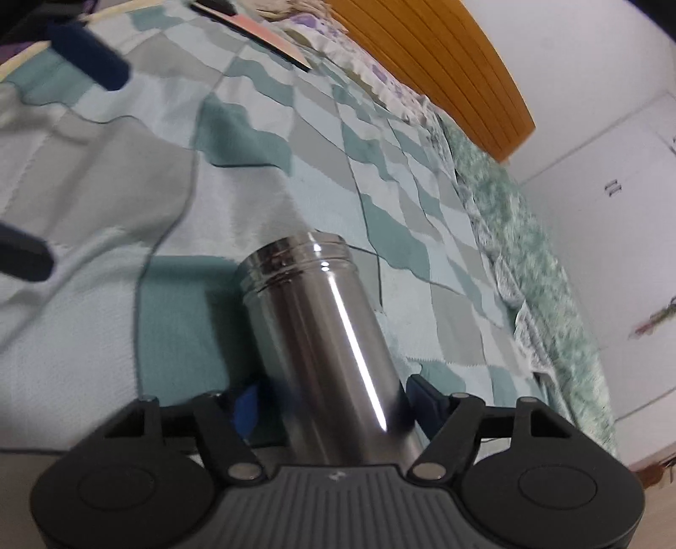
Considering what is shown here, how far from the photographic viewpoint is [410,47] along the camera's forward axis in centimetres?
95.9

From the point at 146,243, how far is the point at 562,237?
2.17m

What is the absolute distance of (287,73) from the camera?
400 millimetres

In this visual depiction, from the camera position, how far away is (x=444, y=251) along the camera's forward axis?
0.46m

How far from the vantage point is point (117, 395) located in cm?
9.6

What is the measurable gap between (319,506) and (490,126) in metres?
1.88

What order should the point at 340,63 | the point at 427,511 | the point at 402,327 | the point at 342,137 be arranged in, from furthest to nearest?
1. the point at 340,63
2. the point at 342,137
3. the point at 402,327
4. the point at 427,511

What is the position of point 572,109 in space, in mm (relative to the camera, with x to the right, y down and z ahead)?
(1495, -1260, 1283)

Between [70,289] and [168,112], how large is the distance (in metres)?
0.15

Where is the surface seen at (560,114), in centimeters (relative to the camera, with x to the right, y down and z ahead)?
(141.1, -121.6, 133.6)

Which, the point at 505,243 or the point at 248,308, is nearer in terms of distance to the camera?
the point at 248,308

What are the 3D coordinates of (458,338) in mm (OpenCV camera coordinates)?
(140, 39, 350)

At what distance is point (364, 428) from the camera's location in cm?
10.5

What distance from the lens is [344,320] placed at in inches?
4.54

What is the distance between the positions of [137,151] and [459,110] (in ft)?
5.30

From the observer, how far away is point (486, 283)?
58.3 centimetres

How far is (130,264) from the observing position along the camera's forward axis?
11.2 cm

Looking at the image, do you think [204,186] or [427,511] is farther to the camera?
[204,186]

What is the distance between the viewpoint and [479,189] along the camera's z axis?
2.897 ft

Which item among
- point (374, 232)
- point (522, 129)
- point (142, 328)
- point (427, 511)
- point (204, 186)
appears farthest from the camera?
point (522, 129)

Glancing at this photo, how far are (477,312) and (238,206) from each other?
1.286 feet

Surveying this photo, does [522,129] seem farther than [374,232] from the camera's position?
Yes

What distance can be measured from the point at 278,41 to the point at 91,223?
2.037 feet
